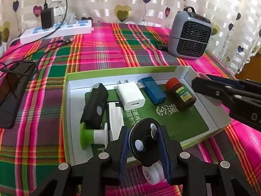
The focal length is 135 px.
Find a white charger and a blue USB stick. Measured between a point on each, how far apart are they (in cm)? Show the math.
White charger: at (130, 98), depth ≈ 19.3 cm
Blue USB stick: at (154, 90), depth ≈ 22.2 cm
Difference in the image plane ≈ 3.9 cm
Depth difference = 22.2 − 19.3 = 2.9 cm
Distance = √(difference in the image plane² + depth difference²) = √(3.9² + 2.9²) = 4.9 cm
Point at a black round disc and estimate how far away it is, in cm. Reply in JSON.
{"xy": [144, 143], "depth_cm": 11.0}
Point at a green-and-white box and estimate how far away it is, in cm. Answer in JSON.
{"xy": [70, 112], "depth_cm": 17.5}
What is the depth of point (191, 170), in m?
0.063
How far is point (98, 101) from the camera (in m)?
0.172
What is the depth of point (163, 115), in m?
0.209
